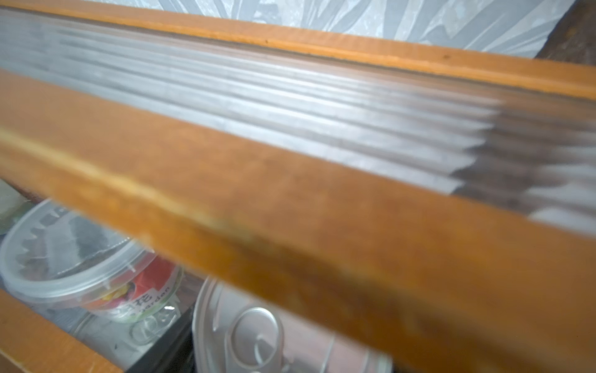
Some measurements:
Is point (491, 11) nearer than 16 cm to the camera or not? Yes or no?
no
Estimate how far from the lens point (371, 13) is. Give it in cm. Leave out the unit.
30.5
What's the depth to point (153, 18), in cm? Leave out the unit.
10.6
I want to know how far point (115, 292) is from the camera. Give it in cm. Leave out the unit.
10.8
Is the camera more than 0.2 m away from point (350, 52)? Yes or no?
no
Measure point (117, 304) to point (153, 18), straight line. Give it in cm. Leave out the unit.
14.3
